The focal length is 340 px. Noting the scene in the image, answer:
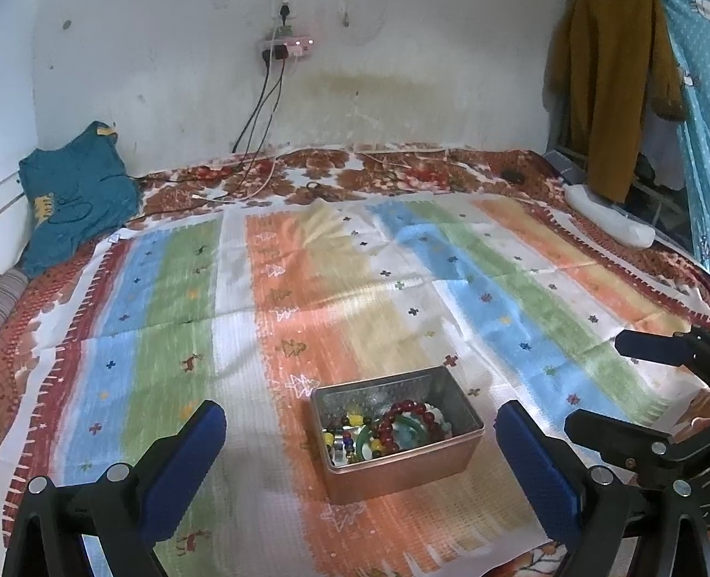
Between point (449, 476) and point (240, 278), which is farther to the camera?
point (240, 278)

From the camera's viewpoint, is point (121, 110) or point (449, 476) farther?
point (121, 110)

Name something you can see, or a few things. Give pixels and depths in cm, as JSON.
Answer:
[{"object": "tin", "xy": [398, 438], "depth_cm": 31.1}]

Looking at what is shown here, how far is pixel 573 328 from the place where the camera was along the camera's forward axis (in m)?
0.486

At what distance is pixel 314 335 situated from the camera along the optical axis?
1.513 ft

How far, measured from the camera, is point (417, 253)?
0.657 metres

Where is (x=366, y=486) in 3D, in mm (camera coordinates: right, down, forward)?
(10, 168, 249)

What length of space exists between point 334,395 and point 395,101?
112.7cm

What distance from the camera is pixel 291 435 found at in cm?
31.9

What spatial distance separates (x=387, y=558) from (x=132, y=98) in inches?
52.86

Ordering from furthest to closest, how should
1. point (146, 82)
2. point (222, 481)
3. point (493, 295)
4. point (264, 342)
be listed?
point (146, 82)
point (493, 295)
point (264, 342)
point (222, 481)

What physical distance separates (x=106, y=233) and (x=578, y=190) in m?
1.549

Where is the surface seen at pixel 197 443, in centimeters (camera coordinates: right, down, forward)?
(-4.9, 4.7, 8.7)

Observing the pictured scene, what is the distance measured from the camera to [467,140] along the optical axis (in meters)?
1.235

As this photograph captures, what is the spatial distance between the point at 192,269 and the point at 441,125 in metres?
1.069

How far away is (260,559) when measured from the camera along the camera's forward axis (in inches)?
7.76

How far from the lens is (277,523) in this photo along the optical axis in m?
0.233

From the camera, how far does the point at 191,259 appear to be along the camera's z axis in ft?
2.008
